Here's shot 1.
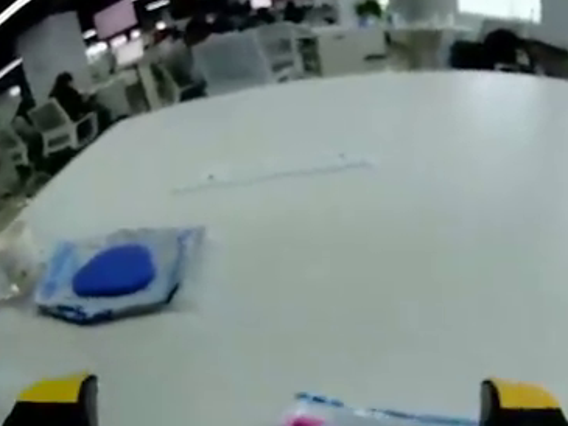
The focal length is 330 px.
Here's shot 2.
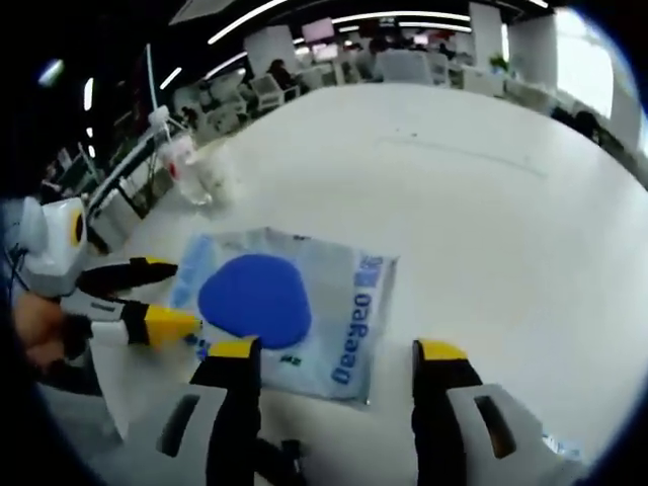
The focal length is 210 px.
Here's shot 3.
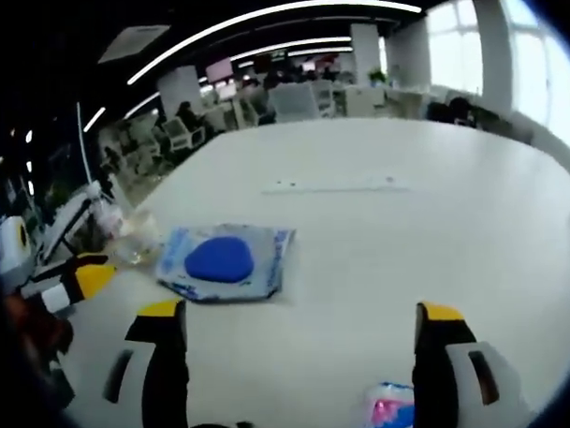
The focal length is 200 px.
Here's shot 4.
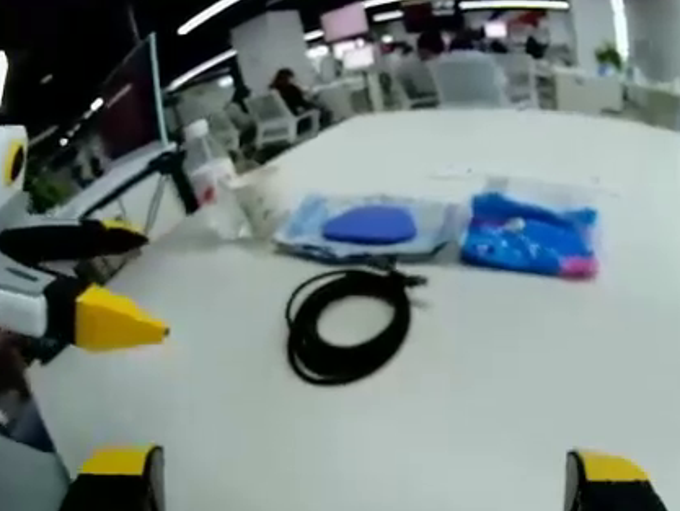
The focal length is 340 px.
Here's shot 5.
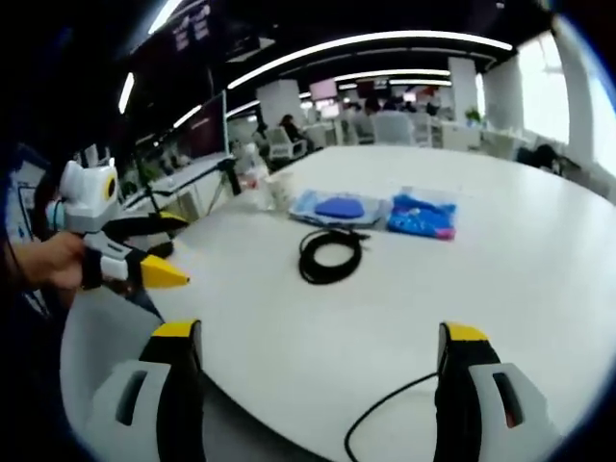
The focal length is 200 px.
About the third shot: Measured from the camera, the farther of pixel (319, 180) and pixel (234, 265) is pixel (319, 180).
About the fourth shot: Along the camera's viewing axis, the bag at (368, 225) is 0.38m out.
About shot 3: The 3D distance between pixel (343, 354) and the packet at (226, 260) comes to 0.19m.
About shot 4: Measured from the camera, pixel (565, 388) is 0.17m away.
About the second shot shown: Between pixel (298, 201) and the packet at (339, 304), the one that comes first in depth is the packet at (339, 304).
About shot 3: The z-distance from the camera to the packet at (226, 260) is 0.26m.
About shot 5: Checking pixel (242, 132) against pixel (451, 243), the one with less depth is pixel (451, 243).
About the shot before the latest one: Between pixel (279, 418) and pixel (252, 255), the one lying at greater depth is pixel (252, 255).
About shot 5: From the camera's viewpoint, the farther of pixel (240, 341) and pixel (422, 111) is pixel (422, 111).
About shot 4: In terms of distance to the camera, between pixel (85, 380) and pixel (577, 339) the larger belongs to pixel (85, 380).
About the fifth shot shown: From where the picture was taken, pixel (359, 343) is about 0.20m away.
